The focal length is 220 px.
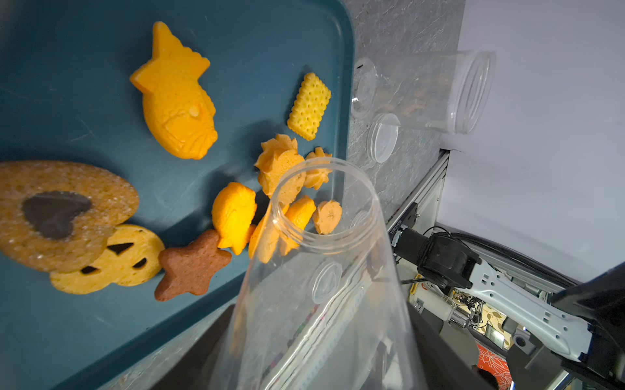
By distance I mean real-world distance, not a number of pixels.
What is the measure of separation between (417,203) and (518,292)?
0.223m

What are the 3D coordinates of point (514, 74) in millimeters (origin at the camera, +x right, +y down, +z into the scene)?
(413, -228, 453)

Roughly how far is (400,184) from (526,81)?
0.331m

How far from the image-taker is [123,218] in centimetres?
11.5

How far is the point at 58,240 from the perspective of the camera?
98 mm

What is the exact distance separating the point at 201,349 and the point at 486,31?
641 millimetres

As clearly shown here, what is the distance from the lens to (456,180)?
2.178 feet

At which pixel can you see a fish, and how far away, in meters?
(175, 94), 0.113 meters

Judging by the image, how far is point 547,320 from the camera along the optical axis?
1.133 ft

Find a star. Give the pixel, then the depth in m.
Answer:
(190, 266), 0.144 m

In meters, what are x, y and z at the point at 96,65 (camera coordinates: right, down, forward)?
(-0.101, -0.055, 0.101)

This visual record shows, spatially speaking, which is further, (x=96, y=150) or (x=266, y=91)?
(x=266, y=91)

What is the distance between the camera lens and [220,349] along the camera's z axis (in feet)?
0.229

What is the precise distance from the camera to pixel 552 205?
1.734 ft

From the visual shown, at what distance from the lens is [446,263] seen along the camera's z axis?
1.255 ft

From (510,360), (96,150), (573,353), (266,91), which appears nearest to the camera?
(96,150)

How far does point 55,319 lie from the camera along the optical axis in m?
0.118

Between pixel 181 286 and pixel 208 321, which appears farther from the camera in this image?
pixel 208 321

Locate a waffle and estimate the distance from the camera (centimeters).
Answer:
(310, 106), 18.8 centimeters

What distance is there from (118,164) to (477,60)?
0.814 ft
